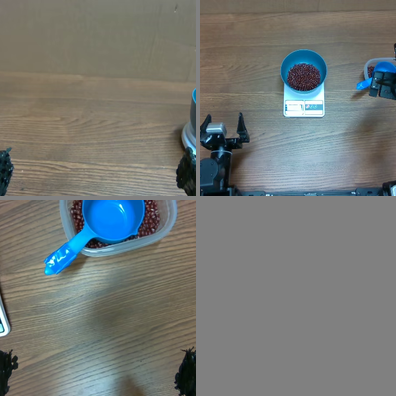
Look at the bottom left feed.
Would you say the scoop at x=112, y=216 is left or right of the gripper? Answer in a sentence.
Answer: Compared with the jaws, the scoop at x=112, y=216 is off to the right.
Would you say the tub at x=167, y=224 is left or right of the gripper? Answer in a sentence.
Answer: Compared with the jaws, the tub at x=167, y=224 is off to the right.
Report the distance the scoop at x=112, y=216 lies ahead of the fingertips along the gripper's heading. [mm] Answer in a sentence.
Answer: The forward offset of the scoop at x=112, y=216 from the gripper's fingertips along the approach axis is 226 millimetres.
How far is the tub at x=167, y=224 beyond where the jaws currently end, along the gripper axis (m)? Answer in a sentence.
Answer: Depth-wise, along the approach, the tub at x=167, y=224 lies in front of the fingers by 0.195 metres.
